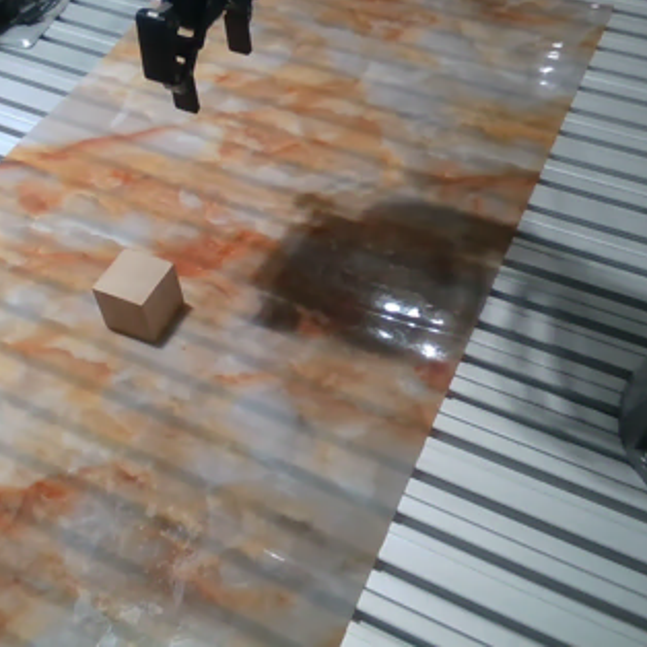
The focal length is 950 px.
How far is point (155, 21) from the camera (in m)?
0.723
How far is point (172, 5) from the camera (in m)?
0.736
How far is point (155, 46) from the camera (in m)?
0.737
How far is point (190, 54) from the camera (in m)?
0.767
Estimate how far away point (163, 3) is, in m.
0.739
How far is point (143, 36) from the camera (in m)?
0.737
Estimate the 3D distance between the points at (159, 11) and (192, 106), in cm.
9.5
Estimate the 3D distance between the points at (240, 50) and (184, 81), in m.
0.099
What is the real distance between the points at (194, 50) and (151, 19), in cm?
5.2
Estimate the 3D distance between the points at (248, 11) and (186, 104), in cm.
10.5
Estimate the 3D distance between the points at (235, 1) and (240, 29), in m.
0.050
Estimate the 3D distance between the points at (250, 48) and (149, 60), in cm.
12.9
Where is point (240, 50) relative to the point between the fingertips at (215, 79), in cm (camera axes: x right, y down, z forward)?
1.9, -3.1, 2.4
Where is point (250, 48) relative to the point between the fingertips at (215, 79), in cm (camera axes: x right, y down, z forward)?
2.9, -3.1, 1.7
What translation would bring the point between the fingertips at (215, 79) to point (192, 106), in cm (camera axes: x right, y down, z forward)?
-1.4, 3.0, -3.7
